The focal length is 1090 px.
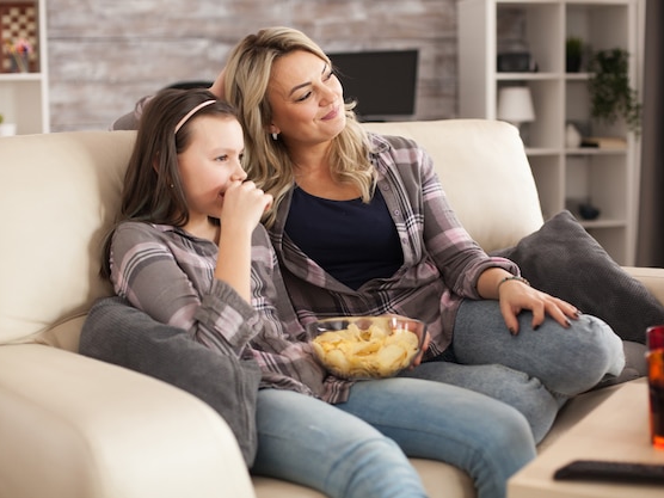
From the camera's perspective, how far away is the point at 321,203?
7.16 feet

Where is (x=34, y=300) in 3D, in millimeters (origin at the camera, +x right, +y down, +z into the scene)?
(-509, 88, 1873)

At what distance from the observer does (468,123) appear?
2.62 meters

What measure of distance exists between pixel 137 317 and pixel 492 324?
0.67 metres

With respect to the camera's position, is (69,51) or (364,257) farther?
(69,51)

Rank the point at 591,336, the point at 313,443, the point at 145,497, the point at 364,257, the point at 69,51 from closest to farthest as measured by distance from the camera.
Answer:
the point at 145,497, the point at 313,443, the point at 591,336, the point at 364,257, the point at 69,51

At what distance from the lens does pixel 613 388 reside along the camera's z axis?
2.08 meters

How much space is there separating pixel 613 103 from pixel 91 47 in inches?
97.2

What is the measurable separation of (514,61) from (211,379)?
12.9 feet

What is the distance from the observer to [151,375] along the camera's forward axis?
5.45ft

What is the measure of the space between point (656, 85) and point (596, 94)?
454 millimetres

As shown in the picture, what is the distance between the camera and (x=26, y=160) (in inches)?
76.5

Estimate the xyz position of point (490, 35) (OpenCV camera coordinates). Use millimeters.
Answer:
(737, -995, 5084)

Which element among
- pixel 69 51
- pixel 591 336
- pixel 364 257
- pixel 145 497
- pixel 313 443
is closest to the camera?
pixel 145 497

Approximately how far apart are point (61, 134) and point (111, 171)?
12cm

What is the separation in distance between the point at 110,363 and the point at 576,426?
0.70m

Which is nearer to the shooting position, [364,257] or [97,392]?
[97,392]

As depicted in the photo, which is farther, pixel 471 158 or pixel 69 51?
pixel 69 51

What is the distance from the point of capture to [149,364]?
1.66 m

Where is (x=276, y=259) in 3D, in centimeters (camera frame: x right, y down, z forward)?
(-11, 2, 211)

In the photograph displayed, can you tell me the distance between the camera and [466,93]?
5377 mm

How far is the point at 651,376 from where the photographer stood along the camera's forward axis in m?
1.35

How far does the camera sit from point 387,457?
1506 millimetres
